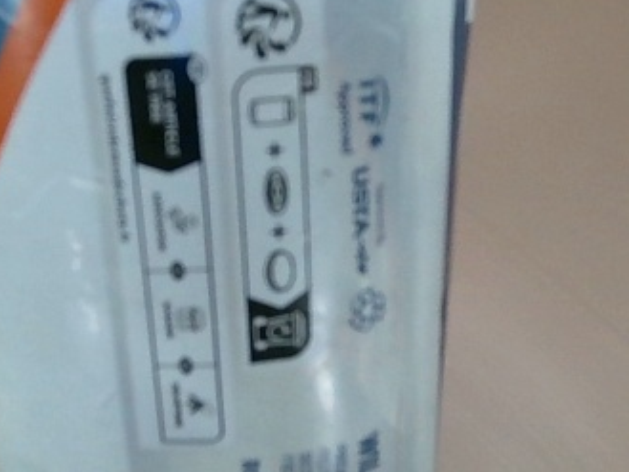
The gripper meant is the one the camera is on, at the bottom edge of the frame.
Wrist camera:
Q1. Compute the distance between the fingertips and the can at <199, 178>. Give it in inches.
A1. 4.2 inches

